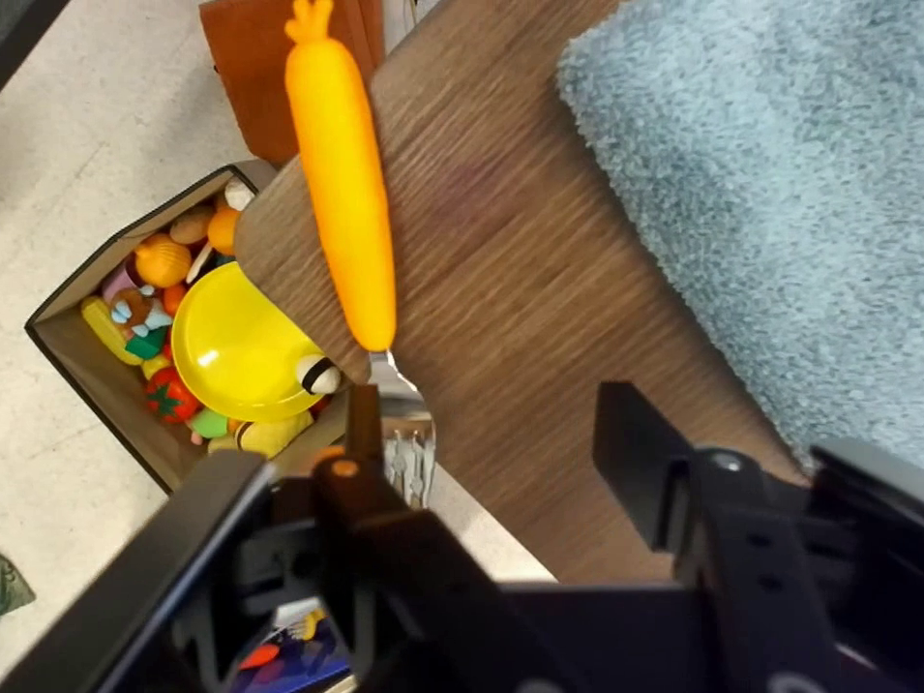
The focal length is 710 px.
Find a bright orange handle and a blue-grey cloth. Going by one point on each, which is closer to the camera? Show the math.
Bright orange handle: at (340, 154), depth: about 19.6 cm
Blue-grey cloth: at (787, 115), depth: about 16.9 cm
Depths: 16.9 < 19.6
Closer to the camera: blue-grey cloth
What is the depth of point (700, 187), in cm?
18.1
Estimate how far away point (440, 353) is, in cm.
22.7
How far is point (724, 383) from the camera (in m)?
0.222
